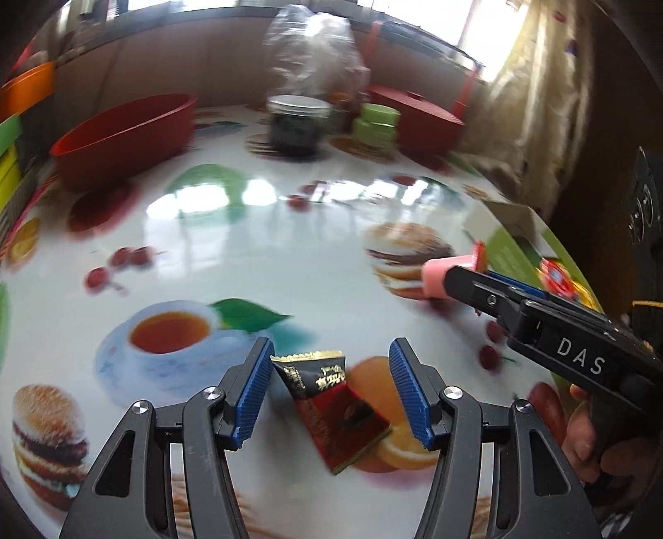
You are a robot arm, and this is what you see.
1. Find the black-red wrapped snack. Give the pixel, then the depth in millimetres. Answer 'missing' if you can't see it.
(336, 411), 106 mm
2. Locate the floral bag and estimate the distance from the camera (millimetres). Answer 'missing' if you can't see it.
missing
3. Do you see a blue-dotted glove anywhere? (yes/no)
No
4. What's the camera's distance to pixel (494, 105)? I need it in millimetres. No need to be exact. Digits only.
510
